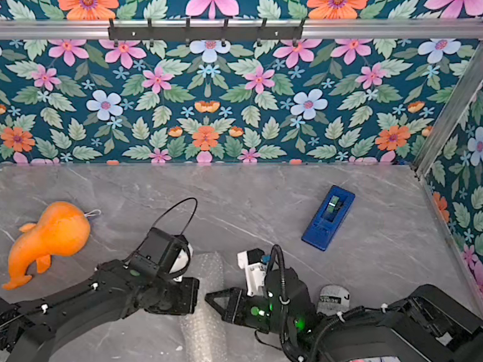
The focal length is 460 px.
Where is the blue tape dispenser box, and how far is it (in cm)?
(319, 233), 102.5 cm
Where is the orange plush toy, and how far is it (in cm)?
(62, 229), 99.9 cm
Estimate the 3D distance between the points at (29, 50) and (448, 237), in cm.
109.7
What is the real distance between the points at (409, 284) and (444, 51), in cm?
52.4
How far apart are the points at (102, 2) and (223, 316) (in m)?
0.663
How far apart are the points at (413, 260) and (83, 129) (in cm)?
85.9
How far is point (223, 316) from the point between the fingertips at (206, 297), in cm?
9.5
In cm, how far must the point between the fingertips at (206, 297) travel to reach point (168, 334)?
11.0
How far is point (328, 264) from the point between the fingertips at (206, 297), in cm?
31.1
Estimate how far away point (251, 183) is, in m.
1.192
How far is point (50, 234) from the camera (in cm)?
100.0
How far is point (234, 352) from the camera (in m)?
0.905
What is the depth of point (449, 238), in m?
1.139
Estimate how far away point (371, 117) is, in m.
1.153
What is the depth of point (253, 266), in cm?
86.4
